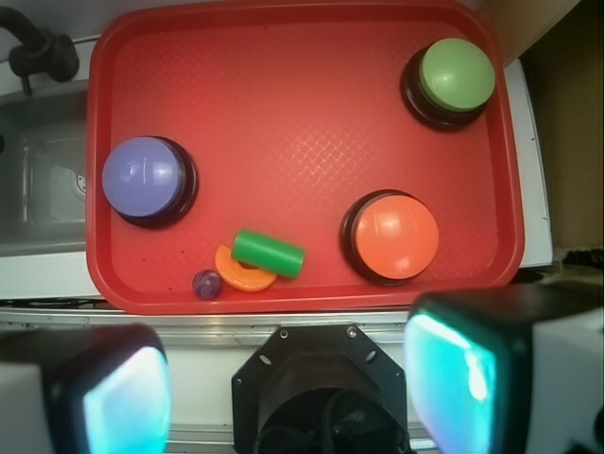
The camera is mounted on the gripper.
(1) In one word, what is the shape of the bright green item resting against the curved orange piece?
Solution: Cylinder
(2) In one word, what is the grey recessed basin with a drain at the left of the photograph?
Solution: Sink
(3) How much larger is the depth of the red tray located at x=284, y=114 than that of the orange dome button located at x=392, y=236? Use a full sentence.
Solution: The offset in depth of the red tray located at x=284, y=114 relative to the orange dome button located at x=392, y=236 is 42 millimetres.
(4) From where this photo was taken, how far away is the larger blue-purple dome button located at x=147, y=179? Use a full sentence.
Solution: Along the camera's viewing axis, the larger blue-purple dome button located at x=147, y=179 is 279 millimetres out.
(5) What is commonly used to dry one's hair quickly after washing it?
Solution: A hair dryer
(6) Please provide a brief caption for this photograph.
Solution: Colourful domed buttons on a red surface
(7) The orange crescent located at x=244, y=273 — depth? Use a full sentence.
Solution: The z-distance from the camera to the orange crescent located at x=244, y=273 is 297 millimetres.
